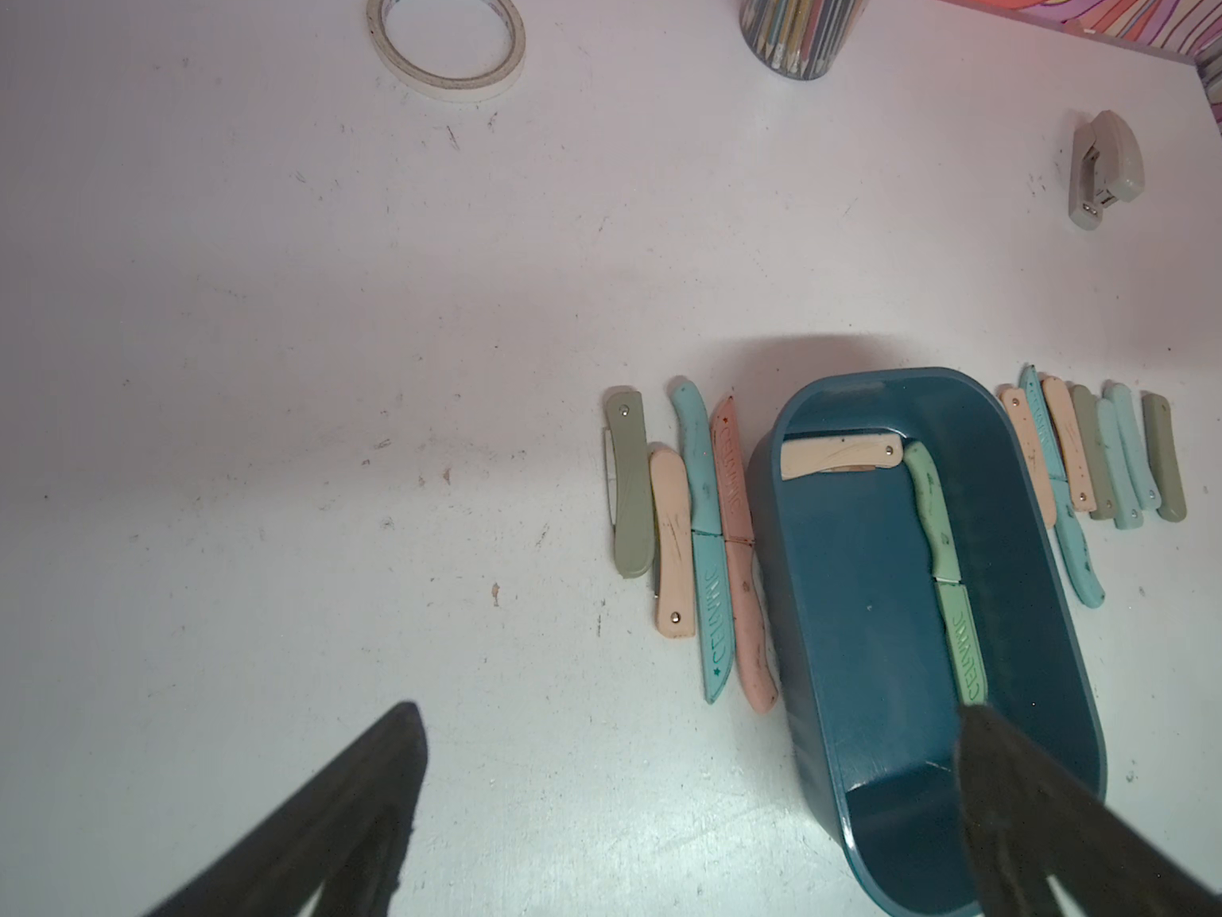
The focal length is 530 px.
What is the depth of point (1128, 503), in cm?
40.1
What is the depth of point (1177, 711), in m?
0.378
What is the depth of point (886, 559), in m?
0.337
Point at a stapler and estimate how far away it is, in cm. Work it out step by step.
Position in the image: (1107, 170)
Opposite edges: (1104, 211), (1111, 110)
Size in pixels = √((1111 - 1104)² + (211 - 110)²) = 101 px
Real size ≈ 8.7 cm
Depth = focal length × real size / size in pixels = 530 × 8.7 / 101 = 45.7 cm
